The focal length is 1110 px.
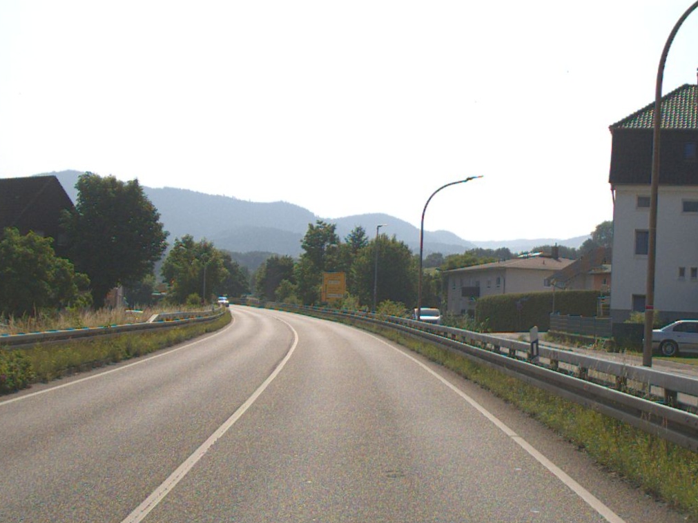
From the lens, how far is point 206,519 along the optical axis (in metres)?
8.07

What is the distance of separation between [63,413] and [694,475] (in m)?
9.79

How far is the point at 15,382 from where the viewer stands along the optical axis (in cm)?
1917

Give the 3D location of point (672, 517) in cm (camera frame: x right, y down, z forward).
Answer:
(242, 183, 817)

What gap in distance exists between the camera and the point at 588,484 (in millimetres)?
9700

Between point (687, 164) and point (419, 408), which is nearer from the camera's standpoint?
point (419, 408)

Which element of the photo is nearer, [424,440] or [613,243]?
[424,440]

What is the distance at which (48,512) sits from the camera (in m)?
8.33

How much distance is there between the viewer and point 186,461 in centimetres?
1094

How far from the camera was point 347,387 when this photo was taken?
2096cm

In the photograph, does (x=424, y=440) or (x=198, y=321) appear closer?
(x=424, y=440)

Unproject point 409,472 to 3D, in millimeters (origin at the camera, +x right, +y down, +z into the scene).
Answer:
(557, 1879, 10319)

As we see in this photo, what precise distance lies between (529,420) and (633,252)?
139 feet

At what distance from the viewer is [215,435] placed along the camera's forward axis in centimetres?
1310

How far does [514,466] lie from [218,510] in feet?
11.8

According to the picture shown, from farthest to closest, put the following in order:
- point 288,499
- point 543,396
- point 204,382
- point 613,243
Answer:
point 613,243 > point 204,382 > point 543,396 > point 288,499

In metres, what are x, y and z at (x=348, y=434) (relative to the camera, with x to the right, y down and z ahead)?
(-0.01, 1.98, 13.39)

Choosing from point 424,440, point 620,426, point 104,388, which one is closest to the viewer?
point 620,426

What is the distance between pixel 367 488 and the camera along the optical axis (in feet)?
30.9

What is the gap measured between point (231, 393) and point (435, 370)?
7976mm

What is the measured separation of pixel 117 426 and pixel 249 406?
9.98 ft

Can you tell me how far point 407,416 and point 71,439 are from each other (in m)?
4.83

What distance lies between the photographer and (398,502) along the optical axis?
878cm
